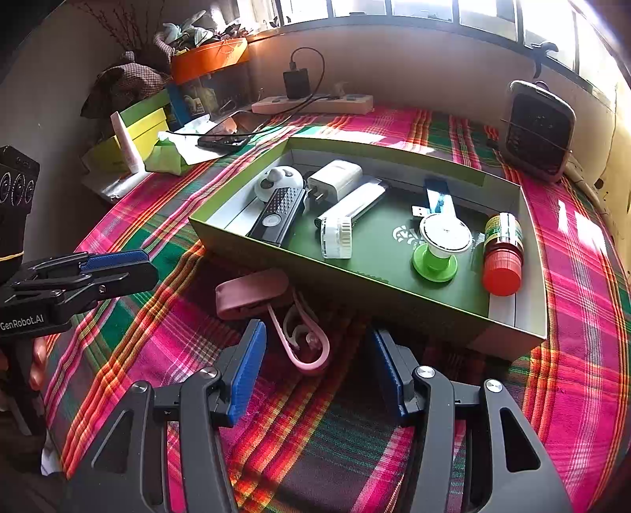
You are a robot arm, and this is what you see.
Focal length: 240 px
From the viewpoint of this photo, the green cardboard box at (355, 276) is 0.114 m away.
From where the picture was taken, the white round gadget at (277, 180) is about 0.207 m away.
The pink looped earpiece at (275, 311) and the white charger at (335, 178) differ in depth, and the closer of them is the pink looped earpiece.
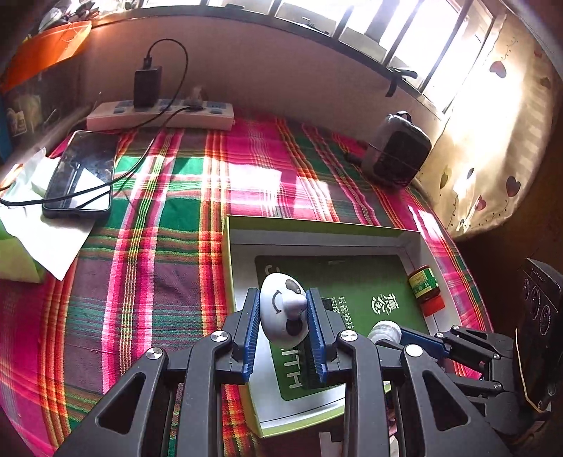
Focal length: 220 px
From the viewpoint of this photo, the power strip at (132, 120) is 0.234 m away.
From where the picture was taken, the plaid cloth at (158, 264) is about 0.148 m away.
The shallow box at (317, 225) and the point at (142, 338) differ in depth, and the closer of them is the point at (142, 338).
